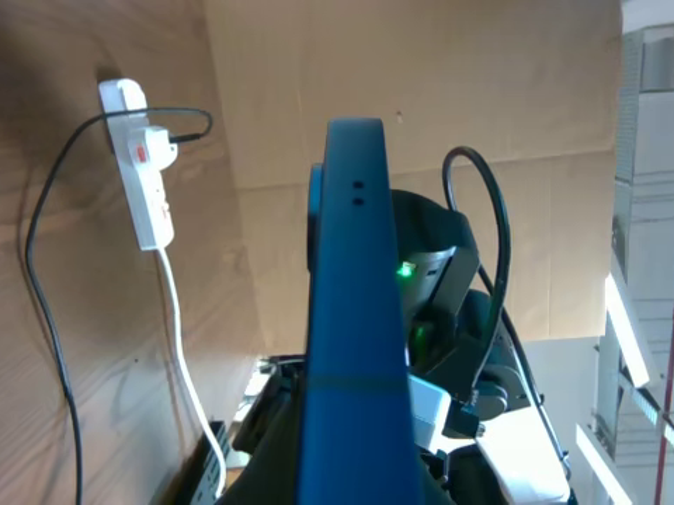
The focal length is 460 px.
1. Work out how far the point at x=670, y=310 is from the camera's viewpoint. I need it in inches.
Somewhere near 118.0 in.
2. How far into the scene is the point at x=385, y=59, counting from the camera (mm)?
Maybe 859 mm.
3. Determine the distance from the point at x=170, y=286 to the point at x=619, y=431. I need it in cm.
Just about 391.5 cm.
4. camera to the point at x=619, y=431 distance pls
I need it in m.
It's about 3.429 m away.
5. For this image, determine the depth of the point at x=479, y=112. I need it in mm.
About 869 mm.
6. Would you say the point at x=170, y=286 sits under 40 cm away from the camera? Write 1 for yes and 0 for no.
0
